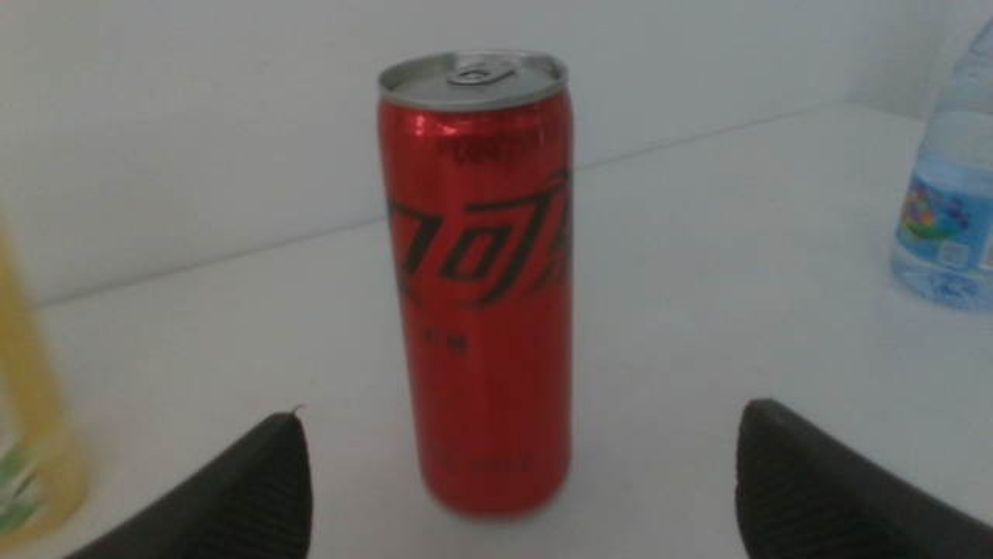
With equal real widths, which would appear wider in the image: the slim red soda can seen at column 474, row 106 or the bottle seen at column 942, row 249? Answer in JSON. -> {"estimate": "the slim red soda can"}
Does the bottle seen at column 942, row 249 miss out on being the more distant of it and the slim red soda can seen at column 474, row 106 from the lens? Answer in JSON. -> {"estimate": "no"}
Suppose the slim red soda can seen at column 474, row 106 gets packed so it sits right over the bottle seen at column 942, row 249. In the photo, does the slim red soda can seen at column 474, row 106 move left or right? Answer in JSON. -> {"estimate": "right"}
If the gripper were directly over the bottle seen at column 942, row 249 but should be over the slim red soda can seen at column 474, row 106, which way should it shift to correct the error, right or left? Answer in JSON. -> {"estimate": "left"}
